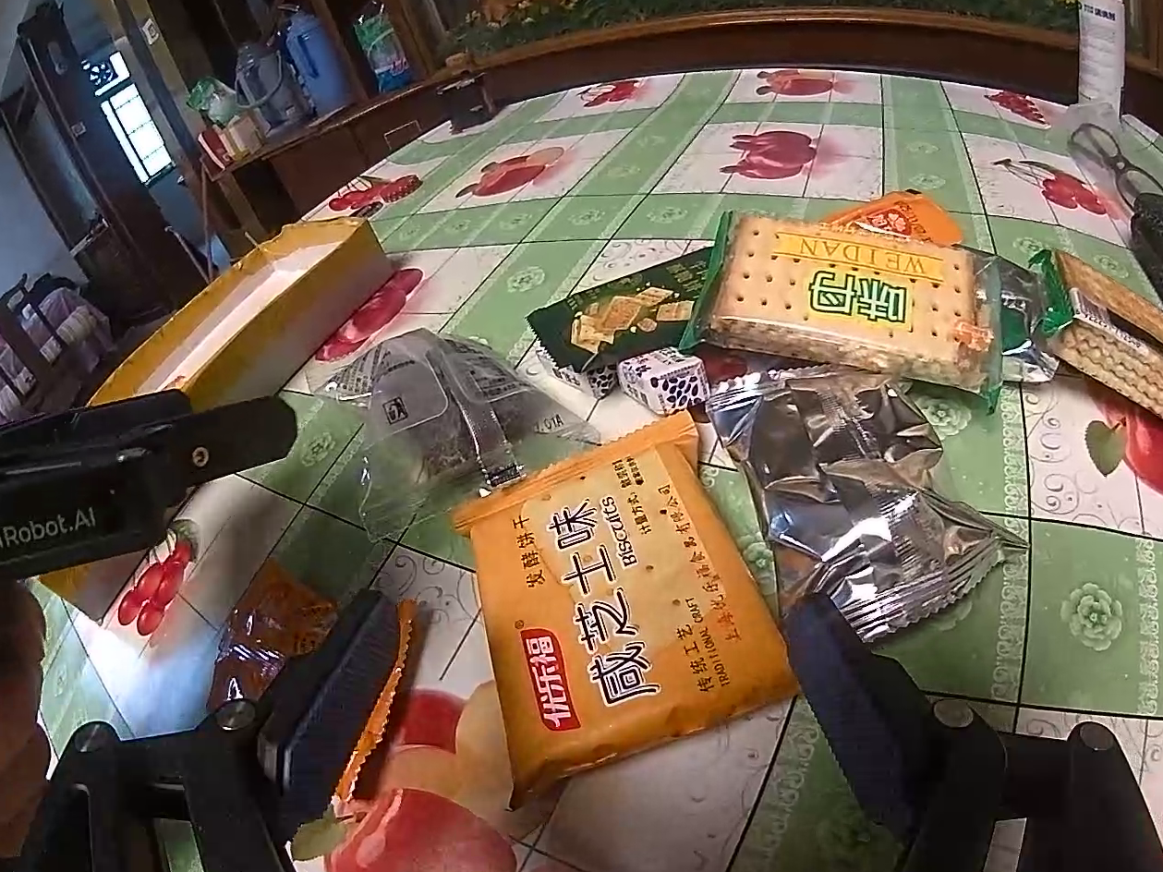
**Question:** Before the grasp: does the orange biscuit packet located at (x=628, y=622) fit within a 0.04 m grip aperture? Reply YES or NO.
**Answer:** NO.

